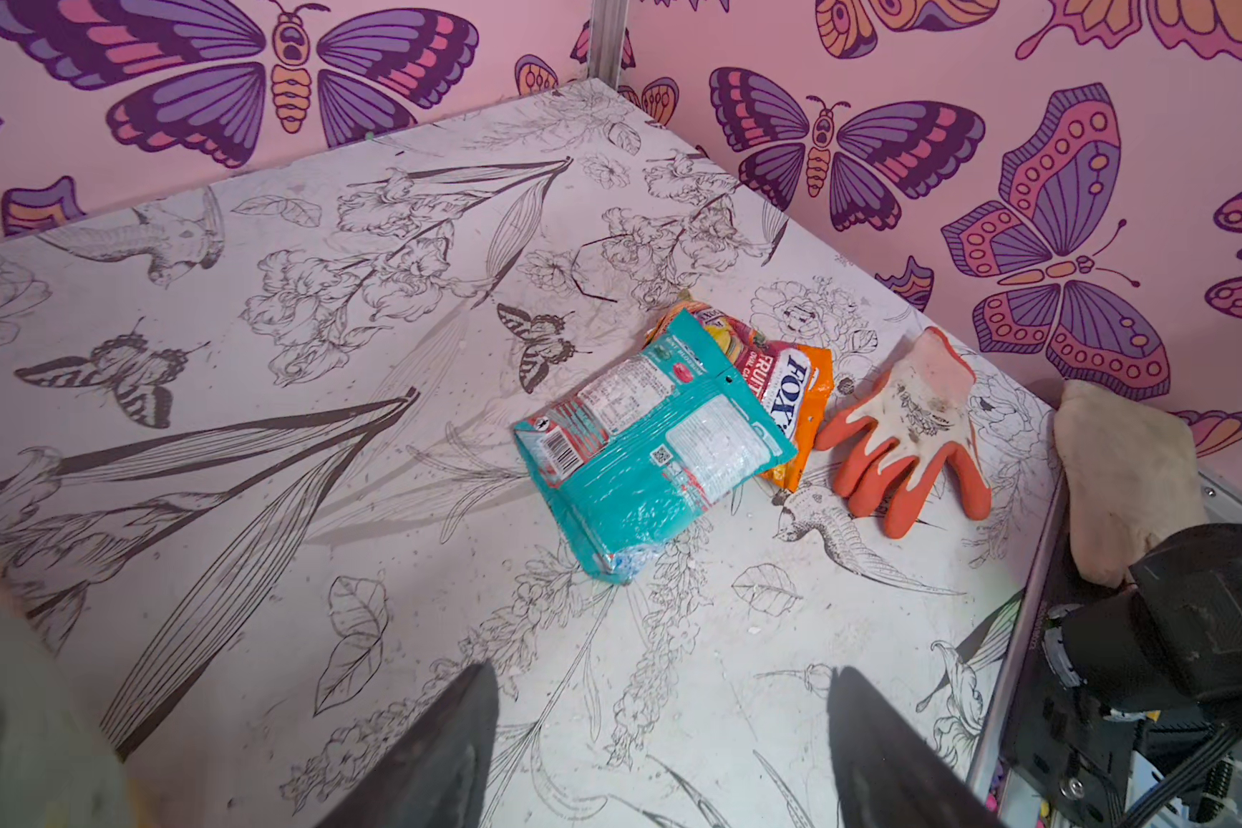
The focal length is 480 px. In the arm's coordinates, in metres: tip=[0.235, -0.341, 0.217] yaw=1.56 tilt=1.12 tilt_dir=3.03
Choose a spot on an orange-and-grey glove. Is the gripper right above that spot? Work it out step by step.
Orange-and-grey glove: at (913, 424)
Where the gripper would land: (575, 767)
Error right in the picture ≈ 0.267 m
Error up in the picture ≈ 0.227 m
Picture right, in the arm's axes = (cos(yaw), sin(yaw)) = (cos(1.56), sin(1.56)) = (0.011, 1.000)
Picture up, in the arm's axes = (-sin(yaw), cos(yaw)) = (-1.000, 0.011)
Move = error right * picture right + error up * picture up = 0.267 * (0.011, 1.000) + 0.227 * (-1.000, 0.011) = (-0.224, 0.269) m
Target = tip + move = (0.235, -0.341) + (-0.224, 0.269) = (0.011, -0.072) m
Length of the move = sqrt((-0.224)^2 + 0.269^2) = 0.350 m
Lined up (within 0.02 m)? 0.350 >= 0.02, so no
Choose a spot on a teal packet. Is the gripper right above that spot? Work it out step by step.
Teal packet: at (641, 449)
Where the gripper would land: (575, 767)
Error right in the picture ≈ 0.026 m
Error up in the picture ≈ 0.166 m
Picture right, in the arm's axes = (cos(yaw), sin(yaw)) = (cos(1.56), sin(1.56)) = (0.011, 1.000)
Picture up, in the arm's axes = (-sin(yaw), cos(yaw)) = (-1.000, 0.011)
Move = error right * picture right + error up * picture up = 0.026 * (0.011, 1.000) + 0.166 * (-1.000, 0.011) = (-0.166, 0.028) m
Target = tip + move = (0.235, -0.341) + (-0.166, 0.028) = (0.069, -0.313) m
Length of the move = sqrt((-0.166)^2 + 0.028^2) = 0.168 m
Lined up (within 0.02 m)? 0.168 >= 0.02, so no
